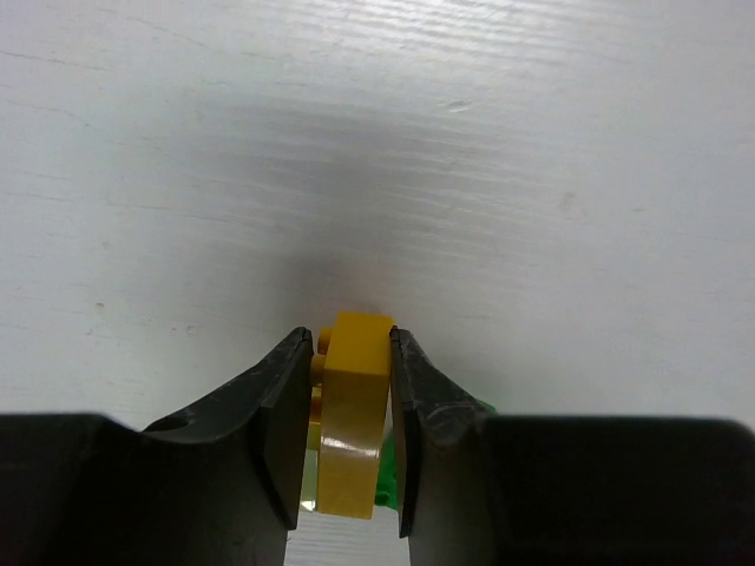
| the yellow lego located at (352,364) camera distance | 13.2 centimeters |
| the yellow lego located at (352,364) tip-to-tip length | 6.9 centimeters |
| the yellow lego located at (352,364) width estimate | 1.8 centimeters |
